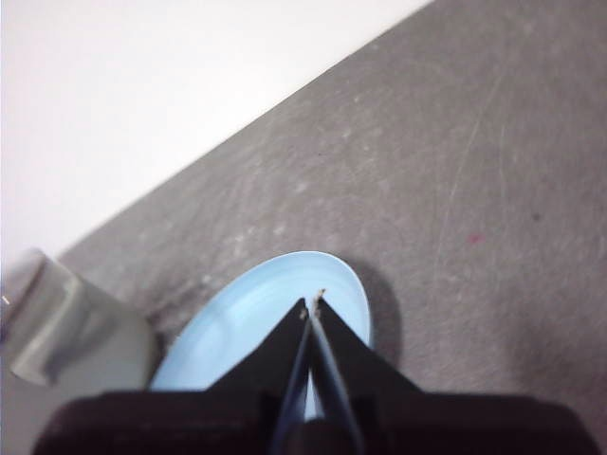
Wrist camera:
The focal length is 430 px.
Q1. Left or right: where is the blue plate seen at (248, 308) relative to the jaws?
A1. left

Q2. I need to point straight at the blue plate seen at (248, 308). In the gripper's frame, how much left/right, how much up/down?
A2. 0.053 m to the left / 0.126 m down

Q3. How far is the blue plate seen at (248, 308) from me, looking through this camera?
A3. 0.366 m

